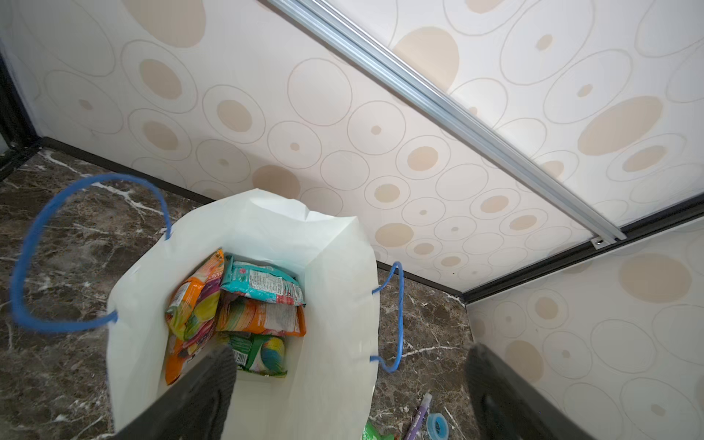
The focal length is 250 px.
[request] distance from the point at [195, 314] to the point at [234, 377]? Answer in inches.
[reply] roughly 12.2 inches
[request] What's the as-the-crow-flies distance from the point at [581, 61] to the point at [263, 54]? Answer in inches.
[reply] I'd say 17.7 inches.
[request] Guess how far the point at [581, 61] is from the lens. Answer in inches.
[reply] The depth is 13.5 inches.
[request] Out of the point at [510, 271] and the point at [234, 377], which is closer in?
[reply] The point at [234, 377] is closest.
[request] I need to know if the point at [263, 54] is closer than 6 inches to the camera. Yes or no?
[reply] no
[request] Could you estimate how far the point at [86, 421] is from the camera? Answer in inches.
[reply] 12.4 inches, roughly.
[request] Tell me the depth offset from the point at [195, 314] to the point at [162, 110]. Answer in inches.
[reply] 3.0 inches farther.
